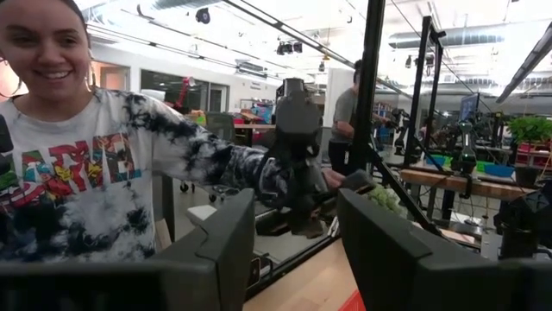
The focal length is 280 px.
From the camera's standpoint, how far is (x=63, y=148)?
0.45 metres

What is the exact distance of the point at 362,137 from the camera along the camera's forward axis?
69.9cm

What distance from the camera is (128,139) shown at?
51.4 cm

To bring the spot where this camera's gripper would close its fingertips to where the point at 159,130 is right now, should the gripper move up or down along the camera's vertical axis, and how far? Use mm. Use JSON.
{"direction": "up", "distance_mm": 66}

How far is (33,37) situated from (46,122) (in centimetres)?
12.5

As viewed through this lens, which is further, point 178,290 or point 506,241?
point 506,241

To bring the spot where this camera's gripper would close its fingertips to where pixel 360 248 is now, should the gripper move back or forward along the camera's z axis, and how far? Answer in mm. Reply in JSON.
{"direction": "back", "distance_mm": 25}

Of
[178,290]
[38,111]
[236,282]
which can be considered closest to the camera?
[178,290]

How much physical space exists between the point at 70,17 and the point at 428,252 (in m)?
0.53

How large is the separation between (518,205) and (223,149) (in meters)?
0.58

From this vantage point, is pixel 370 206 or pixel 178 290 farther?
pixel 370 206

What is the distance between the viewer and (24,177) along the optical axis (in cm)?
41.4

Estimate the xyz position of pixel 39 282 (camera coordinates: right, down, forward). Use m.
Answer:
(-0.028, 0.015, 0.033)

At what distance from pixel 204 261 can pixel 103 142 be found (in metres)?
0.52

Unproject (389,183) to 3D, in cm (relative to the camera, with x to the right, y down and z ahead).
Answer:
(28.3, 7.1, 67.3)

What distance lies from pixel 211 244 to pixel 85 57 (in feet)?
1.66

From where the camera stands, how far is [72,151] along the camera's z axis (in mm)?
452

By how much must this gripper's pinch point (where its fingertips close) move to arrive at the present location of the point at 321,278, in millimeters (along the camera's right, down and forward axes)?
(70, 187, 351)

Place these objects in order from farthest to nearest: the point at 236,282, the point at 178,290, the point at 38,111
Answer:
the point at 38,111 → the point at 236,282 → the point at 178,290

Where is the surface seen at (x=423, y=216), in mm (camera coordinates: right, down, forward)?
(348, 143, 636)

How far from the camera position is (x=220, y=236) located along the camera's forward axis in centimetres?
6.6

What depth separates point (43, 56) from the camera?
1.303ft

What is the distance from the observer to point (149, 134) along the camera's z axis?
54.2 centimetres

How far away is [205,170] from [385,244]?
0.52 m

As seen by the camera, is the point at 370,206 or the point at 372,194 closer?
the point at 370,206

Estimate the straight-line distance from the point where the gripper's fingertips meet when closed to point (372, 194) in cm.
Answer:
51.6

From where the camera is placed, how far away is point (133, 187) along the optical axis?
52.2cm
